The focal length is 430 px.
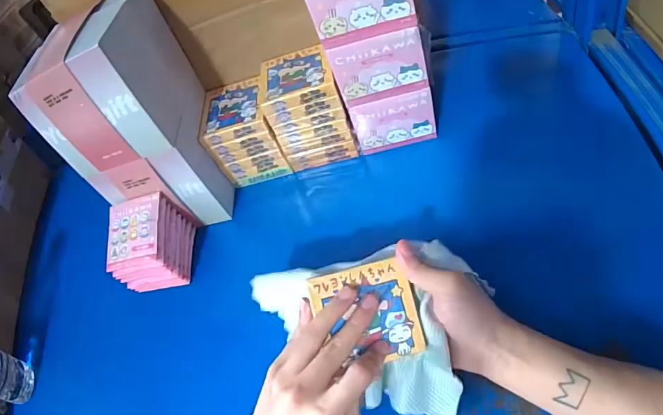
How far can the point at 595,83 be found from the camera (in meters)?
0.488

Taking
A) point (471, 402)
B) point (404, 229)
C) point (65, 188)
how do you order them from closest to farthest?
point (471, 402), point (404, 229), point (65, 188)

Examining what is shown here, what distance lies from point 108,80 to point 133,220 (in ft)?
0.560

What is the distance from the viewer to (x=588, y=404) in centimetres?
25.2

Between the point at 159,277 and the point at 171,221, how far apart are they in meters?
0.065

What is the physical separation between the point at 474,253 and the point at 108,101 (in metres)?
0.369

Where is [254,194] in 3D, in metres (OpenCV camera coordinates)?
(-0.096, -0.016, 0.527)

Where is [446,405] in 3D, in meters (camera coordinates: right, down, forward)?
(0.094, 0.167, 0.324)

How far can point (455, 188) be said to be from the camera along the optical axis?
17.38 inches

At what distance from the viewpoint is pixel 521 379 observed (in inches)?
11.38

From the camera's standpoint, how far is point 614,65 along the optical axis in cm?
49.4

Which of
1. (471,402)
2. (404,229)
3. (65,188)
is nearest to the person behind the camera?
(471,402)

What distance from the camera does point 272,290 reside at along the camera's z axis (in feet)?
1.217

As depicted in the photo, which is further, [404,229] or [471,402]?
[404,229]

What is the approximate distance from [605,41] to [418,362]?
549mm

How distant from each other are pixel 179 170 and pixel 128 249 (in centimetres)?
10.3

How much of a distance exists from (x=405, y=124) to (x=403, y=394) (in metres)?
0.288

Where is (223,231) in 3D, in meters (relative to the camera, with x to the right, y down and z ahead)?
(-0.131, 0.029, 0.510)

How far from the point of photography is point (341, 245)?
0.445 m

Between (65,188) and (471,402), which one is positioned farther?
(65,188)

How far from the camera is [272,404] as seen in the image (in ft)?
0.988

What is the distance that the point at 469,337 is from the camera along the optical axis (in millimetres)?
308
